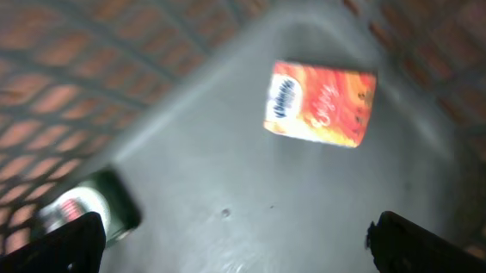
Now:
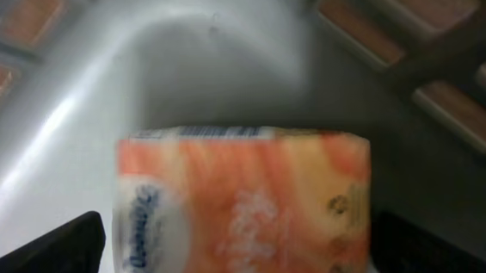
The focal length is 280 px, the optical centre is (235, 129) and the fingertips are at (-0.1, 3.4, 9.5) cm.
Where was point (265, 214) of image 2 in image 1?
[333, 94]
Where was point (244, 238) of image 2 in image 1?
[324, 102]
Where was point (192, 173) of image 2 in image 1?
[307, 77]
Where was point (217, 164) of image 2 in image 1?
[317, 75]
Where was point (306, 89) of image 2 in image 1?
[356, 59]
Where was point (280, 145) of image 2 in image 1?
[343, 72]
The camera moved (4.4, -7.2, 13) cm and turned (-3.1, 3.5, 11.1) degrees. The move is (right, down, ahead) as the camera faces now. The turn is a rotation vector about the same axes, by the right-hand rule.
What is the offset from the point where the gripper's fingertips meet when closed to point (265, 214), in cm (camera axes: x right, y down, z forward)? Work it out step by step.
Same point in image 1: (333, 94)
Lens distortion: small
With the camera's turn undone = (333, 94) rotated by (3.1, -3.5, -11.1) degrees = (305, 63)
Disparity in y = 63 - 214 = -151 px
Pixels from centre = 63 - 129 = -66 px
Depth = (focal length * move down - pixels from centre * move ahead) / disparity = (280 * (-7.2) - (-66) * 13) / (-151) = (-2016 - (-858)) / (-151) = -1158 / (-151) = 7.7 cm
Right of the camera = (x - centre x) * depth / focal length = (265 - 235) * 7.7 / 280 = 0.8 cm
Down from the camera = (y - centre y) * depth / focal length = (214 - 129) * 7.7 / 280 = 2.3 cm
Offset = (right, down, depth) - fingertips = (0.8, 2.3, 7.7) - (-0.1, 3.4, 9.5) = (0.9, -1.1, -1.8) cm
Is that point where the fingertips would close? maybe
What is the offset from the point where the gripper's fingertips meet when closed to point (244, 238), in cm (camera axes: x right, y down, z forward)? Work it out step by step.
Same point in image 1: (324, 102)
Lens distortion: small
With the camera's turn undone = (324, 102) rotated by (3.1, -3.5, -11.1) degrees = (298, 72)
Disparity in y = 72 - 238 = -166 px
Pixels from centre = 72 - 129 = -57 px
Depth = (focal length * move down - pixels from centre * move ahead) / disparity = (280 * (-7.2) - (-57) * 13) / (-166) = (-2016 - (-741)) / (-166) = -1275 / (-166) = 7.7 cm
Right of the camera = (x - centre x) * depth / focal length = (244 - 235) * 7.7 / 280 = 0.2 cm
Down from the camera = (y - centre y) * depth / focal length = (238 - 129) * 7.7 / 280 = 3.0 cm
Offset = (right, down, depth) - fingertips = (0.2, 3.0, 7.7) - (-0.1, 3.4, 9.5) = (0.3, -0.4, -1.8) cm
Is that point where the fingertips would close? maybe
